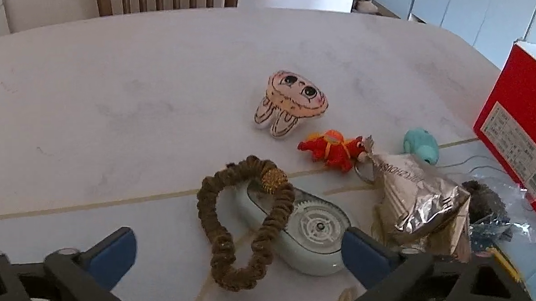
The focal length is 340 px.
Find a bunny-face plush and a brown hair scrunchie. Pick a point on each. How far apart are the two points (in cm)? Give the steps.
Bunny-face plush: pixel (289, 102), depth ≈ 24.9 cm
Brown hair scrunchie: pixel (242, 224), depth ≈ 20.0 cm
Gap across the image ≈ 8.8 cm
Depth gap = 24.9 - 20.0 = 4.9 cm
Total distance = √(gap across the image² + depth gap²) = √(8.8² + 4.9²) = 10.1 cm
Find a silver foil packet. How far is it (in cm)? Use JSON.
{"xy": [417, 201], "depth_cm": 16.3}
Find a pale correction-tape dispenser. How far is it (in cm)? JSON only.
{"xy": [310, 233], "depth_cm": 18.4}
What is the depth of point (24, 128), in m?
0.245
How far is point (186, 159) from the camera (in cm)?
23.6
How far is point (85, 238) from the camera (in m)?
0.183
